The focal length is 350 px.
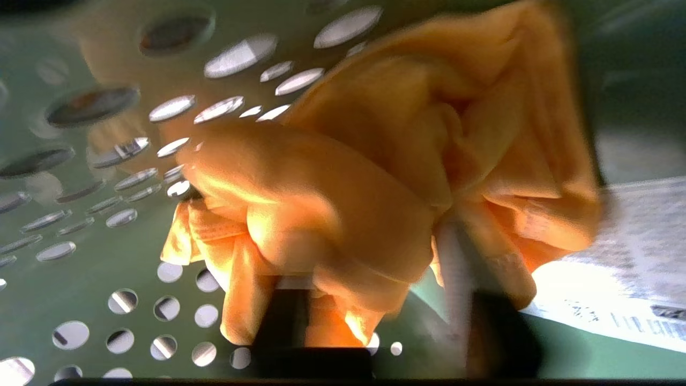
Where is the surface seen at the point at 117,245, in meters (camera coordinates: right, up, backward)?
(-0.117, -0.026, -0.180)

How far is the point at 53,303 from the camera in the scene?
0.576 feet

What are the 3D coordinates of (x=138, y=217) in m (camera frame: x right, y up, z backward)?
(-0.105, -0.012, -0.177)

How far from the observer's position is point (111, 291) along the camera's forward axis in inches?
7.34

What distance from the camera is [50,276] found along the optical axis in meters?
0.17

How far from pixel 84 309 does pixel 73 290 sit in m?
0.01

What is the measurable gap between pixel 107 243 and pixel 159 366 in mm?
76

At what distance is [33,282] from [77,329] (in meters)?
0.03

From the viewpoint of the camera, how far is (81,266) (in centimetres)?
17.6

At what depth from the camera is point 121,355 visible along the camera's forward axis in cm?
19.0

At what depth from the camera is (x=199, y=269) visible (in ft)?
0.67

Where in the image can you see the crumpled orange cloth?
[375,177]

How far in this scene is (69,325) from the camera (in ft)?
0.59

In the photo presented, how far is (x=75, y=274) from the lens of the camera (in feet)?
0.58
